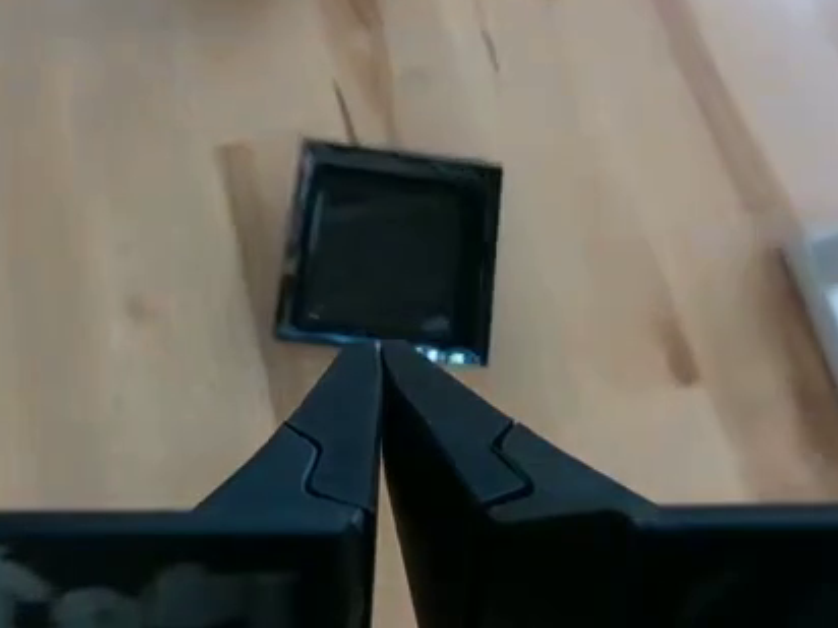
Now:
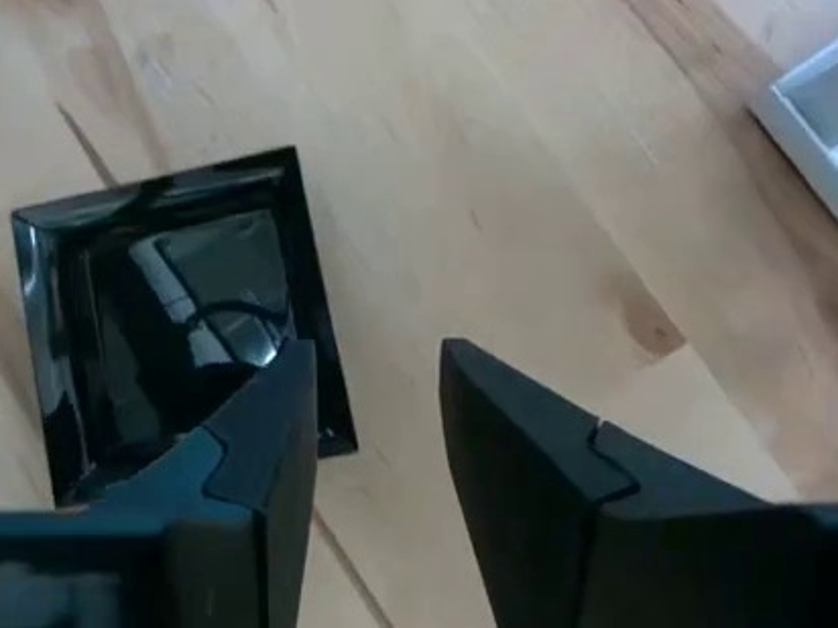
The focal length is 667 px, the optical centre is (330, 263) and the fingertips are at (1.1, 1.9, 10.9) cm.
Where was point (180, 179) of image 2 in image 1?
[419, 156]
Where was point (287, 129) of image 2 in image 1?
[487, 153]
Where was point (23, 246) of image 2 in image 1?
[302, 166]
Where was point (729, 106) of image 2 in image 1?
[770, 243]
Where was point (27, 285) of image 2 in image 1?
[300, 192]
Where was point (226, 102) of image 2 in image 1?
[450, 122]
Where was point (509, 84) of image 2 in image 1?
[637, 180]
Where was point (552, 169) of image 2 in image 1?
[648, 244]
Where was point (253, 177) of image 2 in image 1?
[461, 176]
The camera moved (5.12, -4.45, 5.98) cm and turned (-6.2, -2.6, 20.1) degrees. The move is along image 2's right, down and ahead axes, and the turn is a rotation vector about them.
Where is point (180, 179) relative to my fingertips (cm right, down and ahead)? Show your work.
In image 1: (419, 156)
Lens distortion: small
Corrected for the turn = (419, 156) rotated by (6.2, 2.6, -20.1) degrees = (396, 50)
Parallax in x = 396 - 180 = 216 px
Pixels from centre = 396 - 330 = 66 px
Depth = (focal length * move right - pixels from centre * move ahead) / parallax = (667 * 5.12 - 66 * 5.98) / 216 = (3415.04 - 394.68) / 216 = 3020.36 / 216 = 14.0 cm
Right of the camera = (x - centre x) * depth / focal length = (180 - 330) * 14.0 / 667 = -3.1 cm
Down from the camera = (y - centre y) * depth / focal length = (179 - 263) * 14.0 / 667 = -1.8 cm
From the fingertips = (right, down, depth) - fingertips = (-3.1, -1.8, 14.0) - (1.1, 1.9, 10.9) = (-4.2, -3.7, 3.1) cm
Would closing now pinch that exact spot? no
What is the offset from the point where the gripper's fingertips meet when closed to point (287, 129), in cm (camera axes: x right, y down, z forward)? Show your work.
In image 1: (487, 153)
Lens distortion: small
Corrected for the turn = (487, 153) rotated by (6.2, 2.6, -20.1) degrees = (461, 22)
Parallax in x = 461 - 287 = 174 px
Pixels from centre = 461 - 330 = 131 px
Depth = (focal length * move right - pixels from centre * move ahead) / parallax = (667 * 5.12 - 131 * 5.98) / 174 = (3415.04 - 783.38) / 174 = 2631.66 / 174 = 15.1 cm
Right of the camera = (x - centre x) * depth / focal length = (287 - 330) * 15.1 / 667 = -1.0 cm
Down from the camera = (y - centre y) * depth / focal length = (129 - 263) * 15.1 / 667 = -3.0 cm
From the fingertips = (right, down, depth) - fingertips = (-1.0, -3.0, 15.1) - (1.1, 1.9, 10.9) = (-2.1, -4.9, 4.2) cm
Would closing now pinch that exact spot? no
